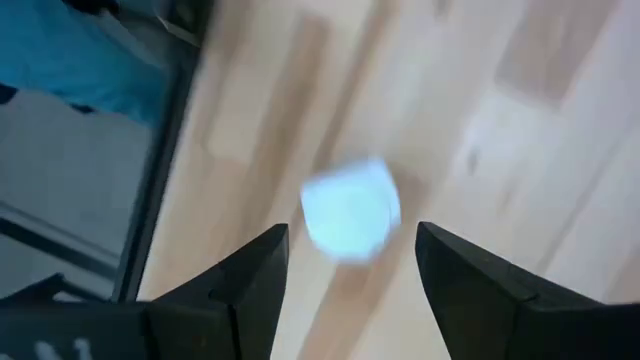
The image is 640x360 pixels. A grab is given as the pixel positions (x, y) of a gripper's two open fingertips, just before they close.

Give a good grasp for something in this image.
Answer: [[286, 191], [408, 213]]

